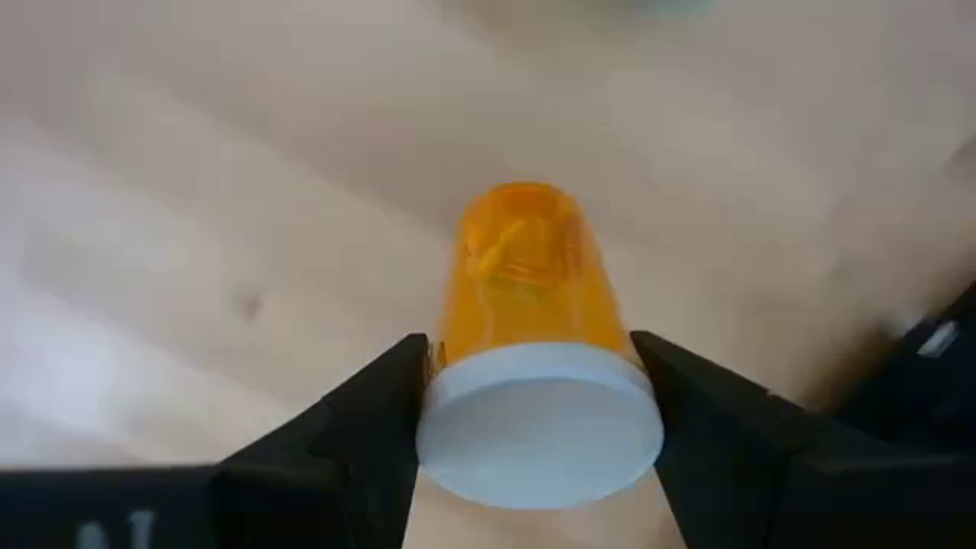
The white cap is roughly 4.0 cm across.
